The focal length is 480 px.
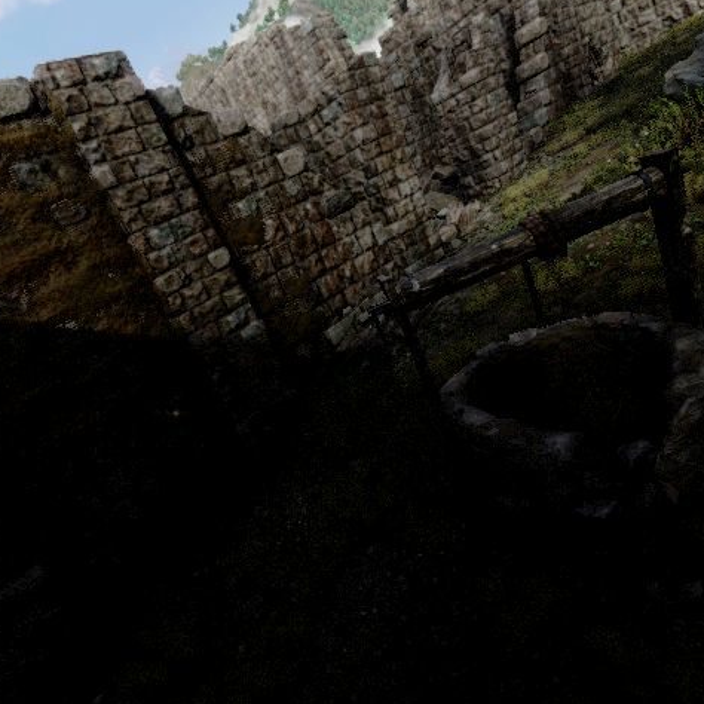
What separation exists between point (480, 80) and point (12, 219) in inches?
447

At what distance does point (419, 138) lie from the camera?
19581 millimetres

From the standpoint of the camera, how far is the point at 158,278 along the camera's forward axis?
277 inches

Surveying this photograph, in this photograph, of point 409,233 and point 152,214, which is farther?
point 409,233

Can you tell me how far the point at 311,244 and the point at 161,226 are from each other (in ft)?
10.2

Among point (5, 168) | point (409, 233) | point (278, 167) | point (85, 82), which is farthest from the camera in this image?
point (409, 233)

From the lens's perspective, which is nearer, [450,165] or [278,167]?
[278,167]

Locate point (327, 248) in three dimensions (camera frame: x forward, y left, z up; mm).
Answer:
(9720, 538, 2026)

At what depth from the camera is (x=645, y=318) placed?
4.24m

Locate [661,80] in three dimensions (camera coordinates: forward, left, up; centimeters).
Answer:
(1256, -726, 635)

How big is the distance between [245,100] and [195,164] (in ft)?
68.4

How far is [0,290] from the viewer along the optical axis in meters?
5.95

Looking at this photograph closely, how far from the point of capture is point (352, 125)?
1006 centimetres

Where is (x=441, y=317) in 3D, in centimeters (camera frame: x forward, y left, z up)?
(872, -156, 58)

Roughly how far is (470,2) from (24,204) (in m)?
17.0

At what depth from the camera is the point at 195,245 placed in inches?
295

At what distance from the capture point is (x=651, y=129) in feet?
33.3

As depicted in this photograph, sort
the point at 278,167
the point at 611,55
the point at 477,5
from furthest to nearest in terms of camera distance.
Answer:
the point at 611,55 > the point at 477,5 > the point at 278,167

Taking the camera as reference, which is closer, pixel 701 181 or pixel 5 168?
pixel 5 168

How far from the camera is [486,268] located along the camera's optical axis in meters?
3.67

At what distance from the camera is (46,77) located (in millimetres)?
6252

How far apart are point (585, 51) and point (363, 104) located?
12040mm

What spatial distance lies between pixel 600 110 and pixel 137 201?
1253 cm
